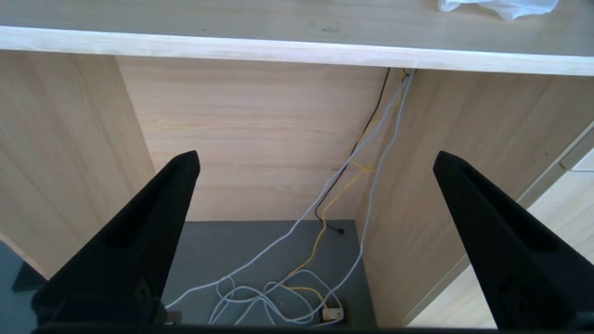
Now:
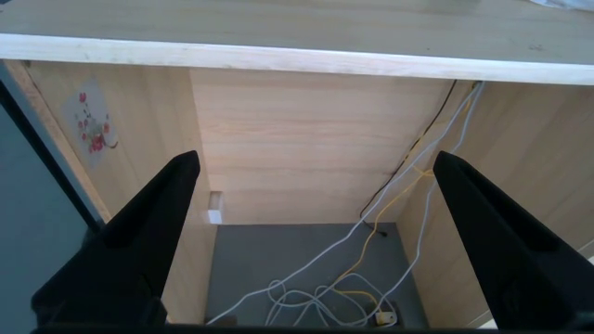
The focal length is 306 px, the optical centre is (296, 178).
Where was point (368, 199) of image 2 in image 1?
[321, 195]
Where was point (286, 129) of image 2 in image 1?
[224, 124]
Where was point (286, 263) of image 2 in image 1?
[238, 258]
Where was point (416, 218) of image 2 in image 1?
[367, 215]
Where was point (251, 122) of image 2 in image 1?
[188, 117]
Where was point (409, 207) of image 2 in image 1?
[363, 204]
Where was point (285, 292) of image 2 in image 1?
[233, 288]
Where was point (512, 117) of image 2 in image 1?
[433, 110]
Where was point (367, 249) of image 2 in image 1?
[321, 245]
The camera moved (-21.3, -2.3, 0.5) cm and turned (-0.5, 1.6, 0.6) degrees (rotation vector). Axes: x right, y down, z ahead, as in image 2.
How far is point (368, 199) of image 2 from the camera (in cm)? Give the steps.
Same point in image 1: (321, 195)
Lens distortion: small
With the camera's turn undone = (321, 195) rotated by (0.5, -1.6, -0.6) degrees = (313, 192)
Shift in x = 313 − 368 = -55 px
Pixels from centre = 313 − 296 = 17 px
Depth = (focal length × move right − pixels from centre × move ahead) / shift = (306 × (-21.3) − 17 × 0.5) / (-55) = (-6517.8 − 8.5) / (-55) = -6526.3 / (-55) = 118.7 cm
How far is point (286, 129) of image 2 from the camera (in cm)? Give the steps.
Same point in image 1: (224, 124)
Lens distortion: small
With the camera's turn undone = (224, 124) rotated by (0.5, -1.6, -0.6) degrees = (214, 122)
Shift in x = 214 − 286 = -72 px
Pixels from centre = 214 − 296 = -82 px
Depth = (focal length × move right − pixels from centre × move ahead) / shift = (306 × (-21.3) − (-82) × 0.5) / (-72) = (-6517.8 − (-41)) / (-72) = -6476.8 / (-72) = 90.0 cm
